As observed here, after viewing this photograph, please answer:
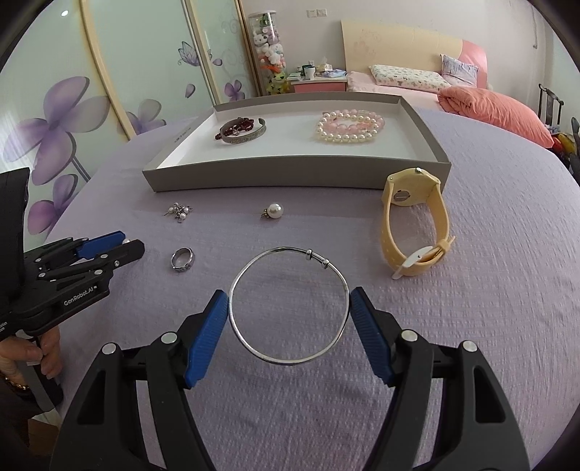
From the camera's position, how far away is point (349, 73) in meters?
1.537

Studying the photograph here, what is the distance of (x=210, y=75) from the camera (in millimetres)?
1144

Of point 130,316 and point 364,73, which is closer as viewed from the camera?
point 130,316

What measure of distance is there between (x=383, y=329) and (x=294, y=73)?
214.4 centimetres

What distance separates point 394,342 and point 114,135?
995 mm

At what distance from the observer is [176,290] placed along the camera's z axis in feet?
0.497

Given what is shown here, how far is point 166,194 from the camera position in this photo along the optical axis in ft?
0.777

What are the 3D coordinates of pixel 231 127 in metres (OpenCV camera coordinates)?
(-0.088, -0.165, 0.307)

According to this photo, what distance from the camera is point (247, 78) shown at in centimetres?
167.7

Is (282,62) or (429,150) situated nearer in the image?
(429,150)

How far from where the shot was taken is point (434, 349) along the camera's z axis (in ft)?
0.210

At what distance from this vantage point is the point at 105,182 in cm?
32.7

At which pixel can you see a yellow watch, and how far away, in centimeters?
(417,225), 15.6 centimeters

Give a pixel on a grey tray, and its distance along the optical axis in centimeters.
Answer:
[290, 179], 19.5 centimeters

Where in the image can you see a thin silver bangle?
(290, 304)

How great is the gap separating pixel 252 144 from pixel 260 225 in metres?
0.146

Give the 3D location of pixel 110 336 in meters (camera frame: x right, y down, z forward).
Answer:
(-0.152, 0.086, 0.129)

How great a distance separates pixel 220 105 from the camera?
13.34 inches

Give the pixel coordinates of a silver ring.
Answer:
(182, 259)

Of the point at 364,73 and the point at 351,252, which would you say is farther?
the point at 364,73

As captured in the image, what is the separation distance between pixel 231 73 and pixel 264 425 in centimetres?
196.0
